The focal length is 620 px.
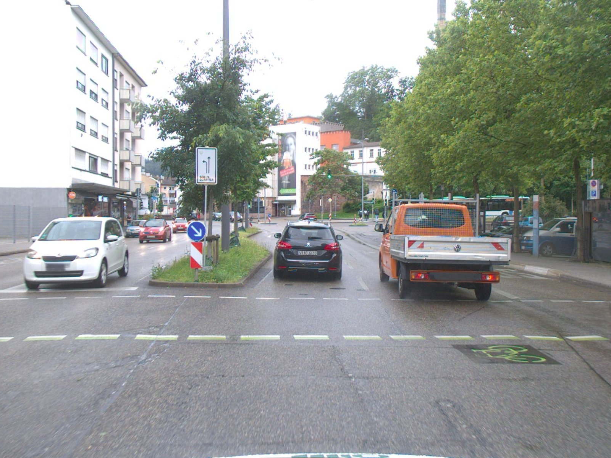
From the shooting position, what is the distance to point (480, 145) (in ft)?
103

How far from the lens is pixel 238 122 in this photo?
15825 mm

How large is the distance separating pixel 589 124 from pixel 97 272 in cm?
1378

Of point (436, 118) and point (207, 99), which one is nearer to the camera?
point (207, 99)

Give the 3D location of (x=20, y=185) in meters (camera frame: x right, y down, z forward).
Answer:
(-20.71, -3.01, 44.95)

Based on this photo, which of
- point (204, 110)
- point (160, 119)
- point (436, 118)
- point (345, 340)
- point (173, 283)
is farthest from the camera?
point (436, 118)

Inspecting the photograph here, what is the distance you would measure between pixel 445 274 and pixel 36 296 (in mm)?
7957

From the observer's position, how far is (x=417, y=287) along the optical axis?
468 inches

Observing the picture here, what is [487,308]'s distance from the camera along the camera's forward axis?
11.4 metres

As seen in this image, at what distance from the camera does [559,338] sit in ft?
28.4

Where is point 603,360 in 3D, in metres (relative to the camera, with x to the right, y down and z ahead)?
(3.53, 1.48, 7.31)

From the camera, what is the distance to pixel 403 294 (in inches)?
495

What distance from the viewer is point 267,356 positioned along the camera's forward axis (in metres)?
7.04

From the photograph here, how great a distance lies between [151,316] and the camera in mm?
9645

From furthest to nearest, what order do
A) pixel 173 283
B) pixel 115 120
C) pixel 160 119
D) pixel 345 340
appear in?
pixel 115 120, pixel 160 119, pixel 173 283, pixel 345 340

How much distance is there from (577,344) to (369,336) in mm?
2783

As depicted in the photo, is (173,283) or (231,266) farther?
(231,266)

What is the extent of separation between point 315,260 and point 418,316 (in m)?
4.89

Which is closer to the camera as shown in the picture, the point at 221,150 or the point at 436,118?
the point at 221,150

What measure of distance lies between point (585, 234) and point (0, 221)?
96.5 ft

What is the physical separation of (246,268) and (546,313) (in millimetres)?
7681

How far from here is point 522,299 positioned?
12.8 metres

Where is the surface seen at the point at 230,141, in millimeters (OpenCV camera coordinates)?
(-1858, -2067, 15162)
